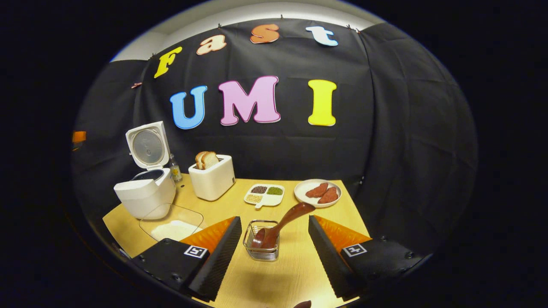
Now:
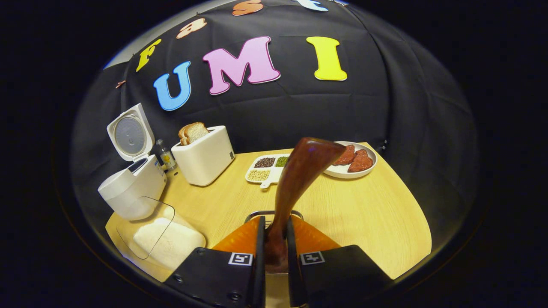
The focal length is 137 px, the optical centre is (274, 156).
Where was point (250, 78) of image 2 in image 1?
[255, 117]
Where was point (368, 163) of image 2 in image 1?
[334, 198]
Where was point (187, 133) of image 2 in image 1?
[203, 160]
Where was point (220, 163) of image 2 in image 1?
[224, 185]
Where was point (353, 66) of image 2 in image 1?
[343, 110]
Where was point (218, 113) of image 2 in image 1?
[226, 141]
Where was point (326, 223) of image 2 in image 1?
[295, 233]
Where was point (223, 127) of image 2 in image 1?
[230, 158]
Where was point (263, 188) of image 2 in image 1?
[257, 207]
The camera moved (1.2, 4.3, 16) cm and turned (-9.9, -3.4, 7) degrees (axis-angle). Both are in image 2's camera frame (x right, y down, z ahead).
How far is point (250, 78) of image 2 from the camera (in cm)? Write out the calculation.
Same point in image 1: (255, 117)
Lens distortion: too large to triangulate
Depth ~ 51.7 cm
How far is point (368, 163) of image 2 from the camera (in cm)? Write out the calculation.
Same point in image 1: (334, 198)
Lens distortion: too large to triangulate
Depth ~ 30.5 cm
